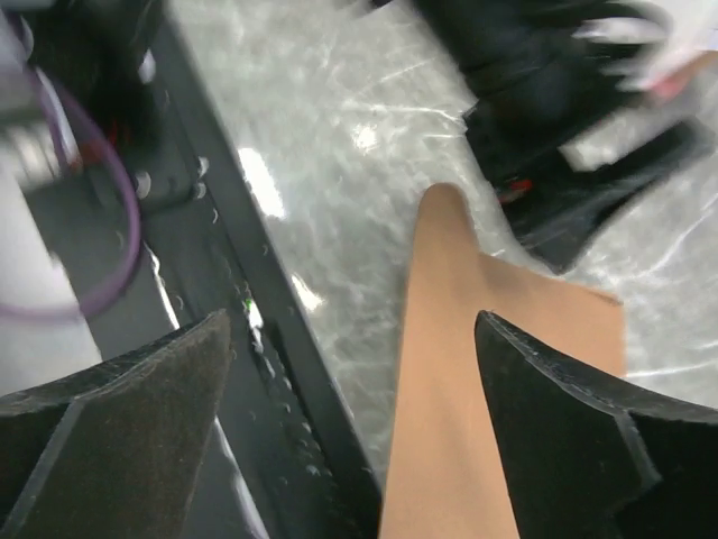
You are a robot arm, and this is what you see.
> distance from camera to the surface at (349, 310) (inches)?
Close to 15.2 in.
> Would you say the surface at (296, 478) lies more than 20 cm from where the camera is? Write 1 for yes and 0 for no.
1
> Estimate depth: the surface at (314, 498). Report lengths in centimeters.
About 34.1 cm.
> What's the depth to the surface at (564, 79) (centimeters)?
Depth: 21.6 cm.
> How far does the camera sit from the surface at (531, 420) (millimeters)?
It's roughly 99 mm from the lens.
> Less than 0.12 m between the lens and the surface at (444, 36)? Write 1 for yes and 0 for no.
0
